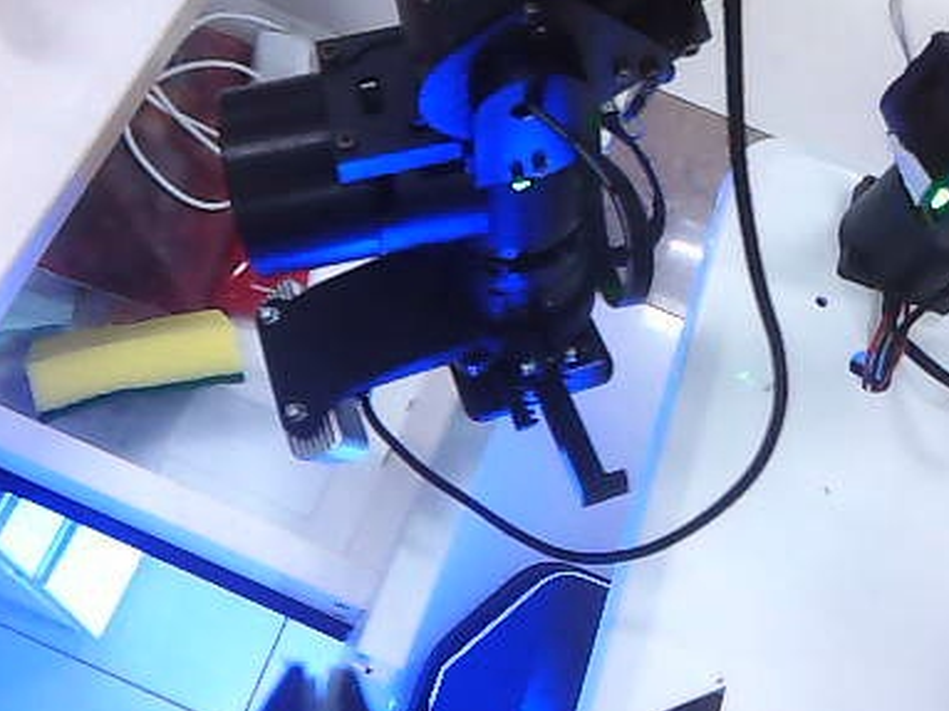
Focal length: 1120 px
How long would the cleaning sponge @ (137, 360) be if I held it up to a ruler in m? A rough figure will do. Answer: 0.10
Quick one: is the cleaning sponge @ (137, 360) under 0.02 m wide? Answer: no
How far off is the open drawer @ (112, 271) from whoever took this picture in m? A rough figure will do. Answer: 0.63
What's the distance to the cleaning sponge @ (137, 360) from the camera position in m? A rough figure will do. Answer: 0.56
